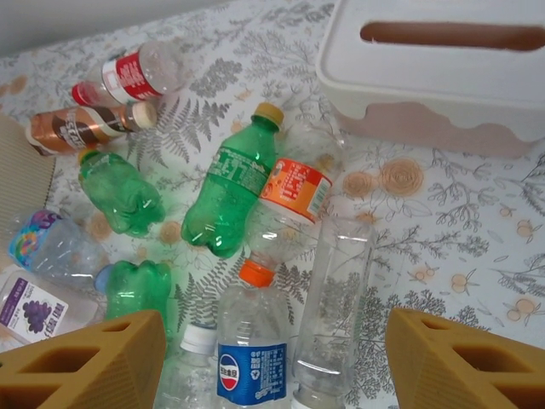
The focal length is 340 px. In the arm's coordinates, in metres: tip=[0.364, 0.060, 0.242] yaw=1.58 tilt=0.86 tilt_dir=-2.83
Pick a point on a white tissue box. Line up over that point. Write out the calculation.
White tissue box: pixel (425, 77)
Spot straight below the gripper: (355, 325)
Offset right in the picture ≈ 0.074 m
Offset up in the picture ≈ 0.173 m
Picture right, in the arm's axes = (cos(yaw), sin(yaw)) = (cos(1.58), sin(1.58)) = (-0.009, 1.000)
Picture up, in the arm's axes = (-sin(yaw), cos(yaw)) = (-1.000, -0.009)
Move = offset right × picture right + offset up × picture up = 0.074 × (-0.009, 1.000) + 0.173 × (-1.000, -0.009) = (-0.174, 0.072) m
New position = tip + move = (0.364, 0.060) + (-0.174, 0.072) = (0.190, 0.132) m
Distance to move = √((-0.174)² + 0.072²) = 0.188 m
Lined up to begin with (within 0.02 m)? 0.188 ≥ 0.02, so no
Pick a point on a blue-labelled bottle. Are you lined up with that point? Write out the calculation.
Blue-labelled bottle: pixel (252, 361)
Spot straight below the gripper: (355, 325)
Offset right in the picture ≈ -0.078 m
Offset up in the picture ≈ -0.026 m
Picture right, in the arm's axes = (cos(yaw), sin(yaw)) = (cos(1.58), sin(1.58)) = (-0.009, 1.000)
Picture up, in the arm's axes = (-sin(yaw), cos(yaw)) = (-1.000, -0.009)
Move = offset right × picture right + offset up × picture up = -0.078 × (-0.009, 1.000) + (-0.026) × (-1.000, -0.009) = (0.027, -0.078) m
New position = tip + move = (0.364, 0.060) + (0.027, -0.078) = (0.391, -0.018) m
Distance to move = √(0.027² + (-0.078)²) = 0.083 m
Lined up (within 0.02 m)? 0.083 ≥ 0.02, so no
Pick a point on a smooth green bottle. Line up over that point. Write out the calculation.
Smooth green bottle: pixel (231, 195)
Spot straight below the gripper: (355, 325)
Offset right in the picture ≈ -0.101 m
Offset up in the picture ≈ 0.114 m
Picture right, in the arm's axes = (cos(yaw), sin(yaw)) = (cos(1.58), sin(1.58)) = (-0.009, 1.000)
Picture up, in the arm's axes = (-sin(yaw), cos(yaw)) = (-1.000, -0.009)
Move = offset right × picture right + offset up × picture up = -0.101 × (-0.009, 1.000) + 0.114 × (-1.000, -0.009) = (-0.113, -0.102) m
New position = tip + move = (0.364, 0.060) + (-0.113, -0.102) = (0.251, -0.042) m
Distance to move = √((-0.113)² + (-0.102)²) = 0.152 m
Lined up to begin with (within 0.02 m)? 0.152 ≥ 0.02, so no
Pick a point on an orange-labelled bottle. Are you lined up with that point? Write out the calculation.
Orange-labelled bottle: pixel (294, 192)
Spot straight below the gripper: (355, 325)
Offset right in the picture ≈ -0.039 m
Offset up in the picture ≈ 0.107 m
Picture right, in the arm's axes = (cos(yaw), sin(yaw)) = (cos(1.58), sin(1.58)) = (-0.009, 1.000)
Picture up, in the arm's axes = (-sin(yaw), cos(yaw)) = (-1.000, -0.009)
Move = offset right × picture right + offset up × picture up = -0.039 × (-0.009, 1.000) + 0.107 × (-1.000, -0.009) = (-0.107, -0.040) m
New position = tip + move = (0.364, 0.060) + (-0.107, -0.040) = (0.257, 0.020) m
Distance to move = √((-0.107)² + (-0.040)²) = 0.114 m
Lined up (within 0.02 m)? 0.114 ≥ 0.02, so no
